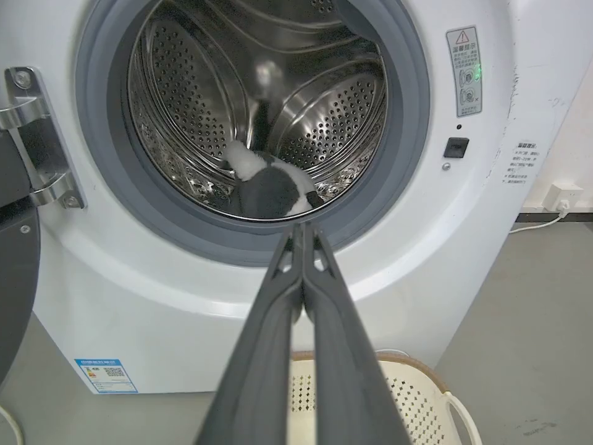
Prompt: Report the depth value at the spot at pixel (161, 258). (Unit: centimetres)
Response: About 38.1 cm from the camera.

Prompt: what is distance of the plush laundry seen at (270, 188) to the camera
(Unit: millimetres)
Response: I'd estimate 511 mm.

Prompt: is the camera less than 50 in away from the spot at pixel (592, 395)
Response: Yes.

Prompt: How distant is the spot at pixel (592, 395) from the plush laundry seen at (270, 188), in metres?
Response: About 0.762 m, straight-line.

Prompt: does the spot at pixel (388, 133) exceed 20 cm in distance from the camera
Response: Yes.

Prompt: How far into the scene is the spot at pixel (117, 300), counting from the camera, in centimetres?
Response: It's about 39.1 cm away.

